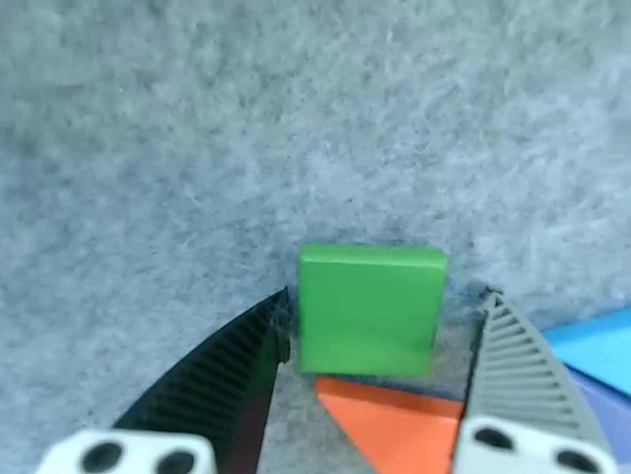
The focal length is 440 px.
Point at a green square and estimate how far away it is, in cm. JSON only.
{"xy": [370, 311], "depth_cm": 10.8}
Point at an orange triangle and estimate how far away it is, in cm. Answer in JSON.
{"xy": [394, 426], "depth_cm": 12.2}
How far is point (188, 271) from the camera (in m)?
0.116
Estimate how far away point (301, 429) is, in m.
0.135
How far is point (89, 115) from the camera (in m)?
0.103
